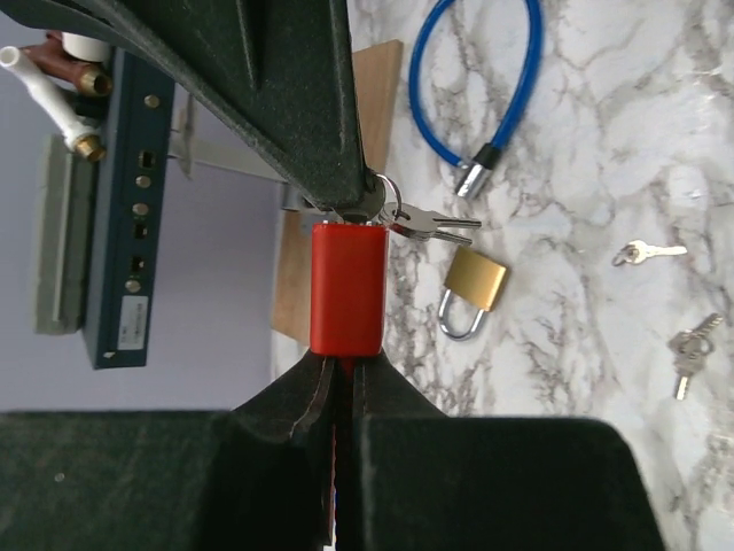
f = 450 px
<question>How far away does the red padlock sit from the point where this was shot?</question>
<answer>It's about 4.0 inches away.</answer>
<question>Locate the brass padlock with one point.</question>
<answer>(474,287)</answer>
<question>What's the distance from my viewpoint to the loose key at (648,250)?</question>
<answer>Somewhere near 14.5 inches.</answer>
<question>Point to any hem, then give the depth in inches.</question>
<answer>This photo doesn't show any hem.</answer>
